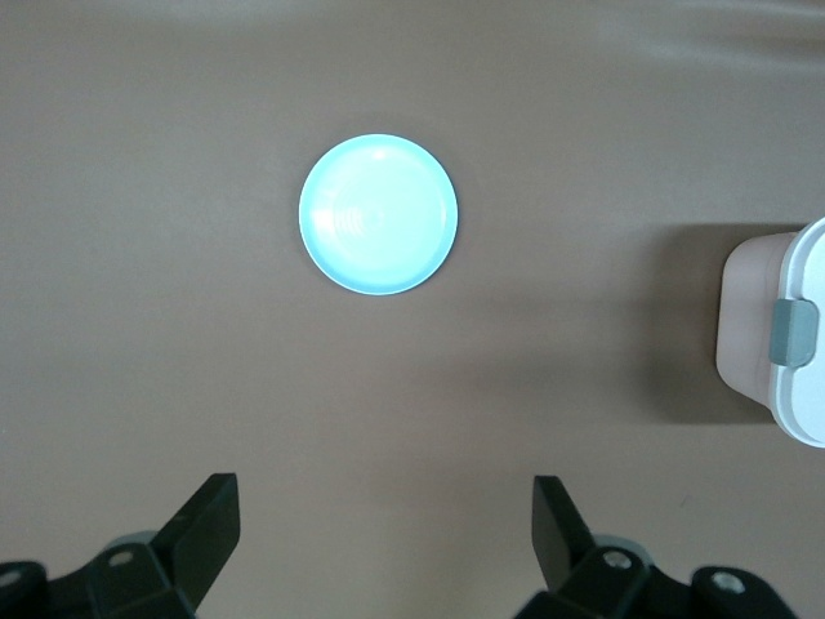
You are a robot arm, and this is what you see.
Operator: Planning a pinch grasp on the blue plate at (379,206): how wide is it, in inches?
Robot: 7.3 in.
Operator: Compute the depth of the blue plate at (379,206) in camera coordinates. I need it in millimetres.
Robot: 593 mm.
